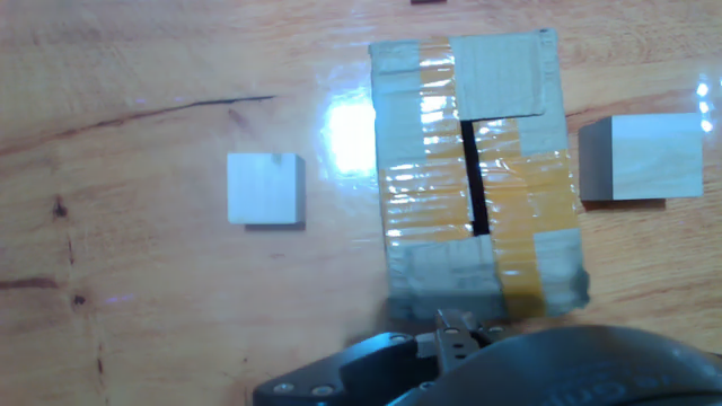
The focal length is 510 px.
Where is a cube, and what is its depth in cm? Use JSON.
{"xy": [640, 150], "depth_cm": 34.8}
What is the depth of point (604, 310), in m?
0.408
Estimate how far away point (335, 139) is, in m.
0.411
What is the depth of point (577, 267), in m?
0.292
